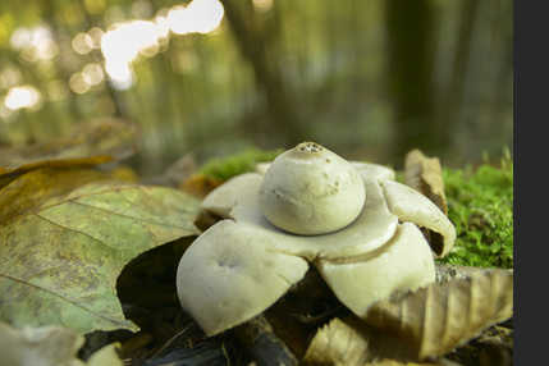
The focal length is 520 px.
How far does the camera sit from the earthstar mushroom? Answer in cm. Answer: Looking through the camera, the earthstar mushroom is about 15.9 cm away.
Estimate how far the dried brown leaf at (445, 311) lies from the large green leaf at (67, 247) in the physical scene. Answer in cm. Answer: The distance from the large green leaf at (67, 247) to the dried brown leaf at (445, 311) is 11.9 cm.
Find the real distance, not the image one, between the surface at (403, 216) and the earthstar mushroom at (307, 232). Answer in cm. Answer: The earthstar mushroom at (307, 232) lies at a distance from the surface at (403, 216) of about 3.2 cm.
Please report the distance between the lens and the dried brown leaf at (445, 311). Answer in cm. Answer: The dried brown leaf at (445, 311) appears at a camera distance of 13.9 cm.
Would you say the surface at (4, 286) sits under 9.8 cm away from the camera? Answer: no
How far from the camera would you say the surface at (392, 261) is? Answer in cm. Answer: Along the camera's viewing axis, the surface at (392, 261) is 14.7 cm out.
Along the viewing direction, how far away is the large green leaf at (67, 247)? Answer in cm. Answer: The distance from the camera to the large green leaf at (67, 247) is 17.5 cm.
